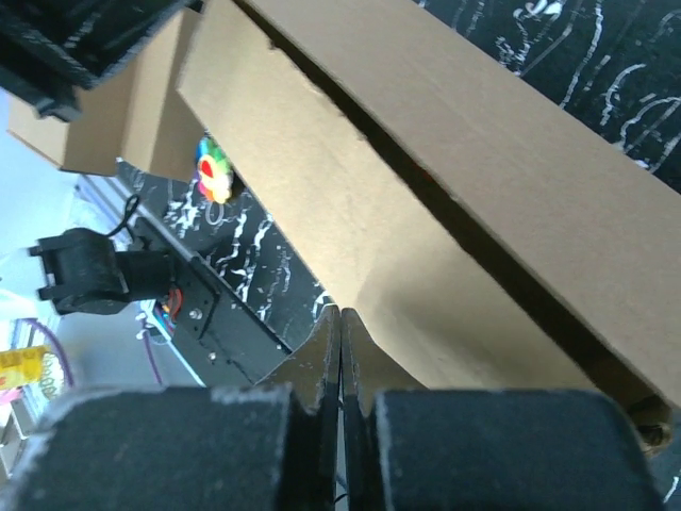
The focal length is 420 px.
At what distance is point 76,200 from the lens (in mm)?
705

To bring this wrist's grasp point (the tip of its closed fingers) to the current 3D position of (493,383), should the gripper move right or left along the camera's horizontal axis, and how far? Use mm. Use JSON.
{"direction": "right", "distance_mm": 49}

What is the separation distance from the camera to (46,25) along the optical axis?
0.18 m

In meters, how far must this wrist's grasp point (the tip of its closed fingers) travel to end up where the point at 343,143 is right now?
0.07

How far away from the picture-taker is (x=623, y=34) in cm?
26.3

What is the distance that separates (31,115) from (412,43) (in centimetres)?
52.7

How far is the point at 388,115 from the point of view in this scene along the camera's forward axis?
0.481 ft

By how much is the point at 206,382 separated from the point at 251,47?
0.42m

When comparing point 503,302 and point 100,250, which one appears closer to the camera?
point 503,302

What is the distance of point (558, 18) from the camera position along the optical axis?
0.28 metres

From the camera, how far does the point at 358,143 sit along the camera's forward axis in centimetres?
15.5

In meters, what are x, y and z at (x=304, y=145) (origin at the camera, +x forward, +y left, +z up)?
(0.172, 0.016, 0.047)

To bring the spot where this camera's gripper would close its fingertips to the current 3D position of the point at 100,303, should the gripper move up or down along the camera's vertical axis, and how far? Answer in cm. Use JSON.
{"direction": "down", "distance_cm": 2.7}

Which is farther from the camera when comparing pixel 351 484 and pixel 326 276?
pixel 326 276

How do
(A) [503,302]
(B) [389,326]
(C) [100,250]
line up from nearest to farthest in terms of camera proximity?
(A) [503,302], (B) [389,326], (C) [100,250]

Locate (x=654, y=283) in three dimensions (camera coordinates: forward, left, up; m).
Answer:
(0.116, -0.087, -0.007)

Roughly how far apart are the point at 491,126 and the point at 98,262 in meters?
0.42

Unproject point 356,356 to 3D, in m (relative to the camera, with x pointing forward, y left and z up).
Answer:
(0.096, -0.003, -0.022)

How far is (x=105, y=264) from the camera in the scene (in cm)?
43.5

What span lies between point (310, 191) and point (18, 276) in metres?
0.38

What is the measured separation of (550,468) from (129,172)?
680mm

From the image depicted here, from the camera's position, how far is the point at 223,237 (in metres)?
0.49

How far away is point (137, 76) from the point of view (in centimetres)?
47.6

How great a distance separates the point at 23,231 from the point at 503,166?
812 mm

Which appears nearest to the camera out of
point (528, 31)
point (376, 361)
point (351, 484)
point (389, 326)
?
point (351, 484)

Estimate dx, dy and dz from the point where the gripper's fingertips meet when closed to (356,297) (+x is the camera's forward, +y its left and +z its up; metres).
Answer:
(0.014, -0.007, 0.005)

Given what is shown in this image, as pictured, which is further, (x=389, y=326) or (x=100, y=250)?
(x=100, y=250)
